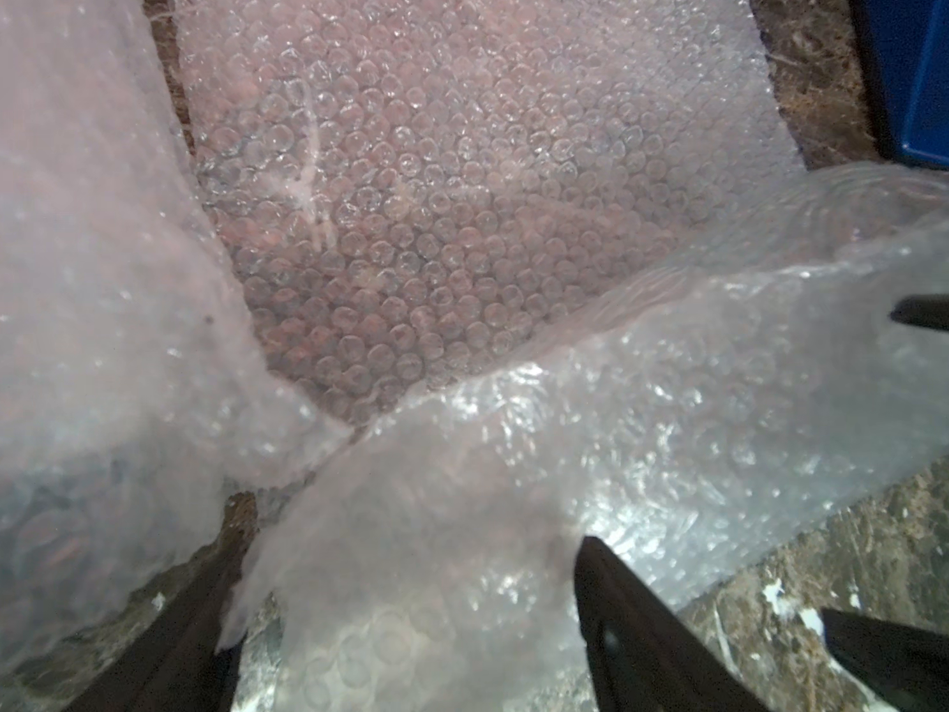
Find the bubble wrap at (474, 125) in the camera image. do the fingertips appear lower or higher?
In the camera image, the fingertips appear lower than the bubble wrap at (474, 125).

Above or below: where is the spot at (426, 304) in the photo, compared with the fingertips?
The spot at (426, 304) appears above the fingertips in the photo.

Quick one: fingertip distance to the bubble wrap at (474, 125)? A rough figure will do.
Something like 6 inches.

